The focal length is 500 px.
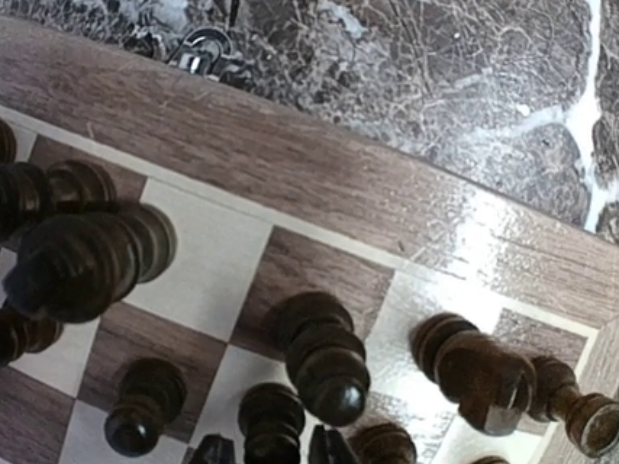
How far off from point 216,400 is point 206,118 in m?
0.067

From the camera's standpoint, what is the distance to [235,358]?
0.114 m

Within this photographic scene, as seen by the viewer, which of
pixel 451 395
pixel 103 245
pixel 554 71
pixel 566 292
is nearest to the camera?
pixel 103 245

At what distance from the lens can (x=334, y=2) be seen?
0.133 meters

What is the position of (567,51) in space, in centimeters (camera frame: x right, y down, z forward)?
(8.5, -5.6, 14.0)

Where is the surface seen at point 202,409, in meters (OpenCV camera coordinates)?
(-0.025, 0.043, 0.114)

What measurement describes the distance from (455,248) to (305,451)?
62mm

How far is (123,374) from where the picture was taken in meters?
0.111

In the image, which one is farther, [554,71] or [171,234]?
[554,71]

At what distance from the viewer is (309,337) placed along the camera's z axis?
0.289 feet

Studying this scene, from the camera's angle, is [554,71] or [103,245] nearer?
[103,245]

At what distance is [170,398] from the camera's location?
0.103 m

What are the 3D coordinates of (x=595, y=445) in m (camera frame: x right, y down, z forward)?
(0.064, 0.048, 0.092)

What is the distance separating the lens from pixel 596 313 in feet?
0.399

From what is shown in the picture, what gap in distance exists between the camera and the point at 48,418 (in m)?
0.111

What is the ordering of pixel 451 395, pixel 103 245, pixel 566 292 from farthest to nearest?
pixel 566 292 → pixel 451 395 → pixel 103 245

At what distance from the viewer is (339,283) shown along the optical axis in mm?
114

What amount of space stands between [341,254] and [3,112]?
0.089 meters

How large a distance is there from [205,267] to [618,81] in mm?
145

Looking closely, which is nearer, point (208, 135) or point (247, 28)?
point (208, 135)

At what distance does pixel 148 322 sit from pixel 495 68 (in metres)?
0.120

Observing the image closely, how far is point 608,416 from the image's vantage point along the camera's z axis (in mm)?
91

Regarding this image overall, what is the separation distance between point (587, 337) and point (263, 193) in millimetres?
97
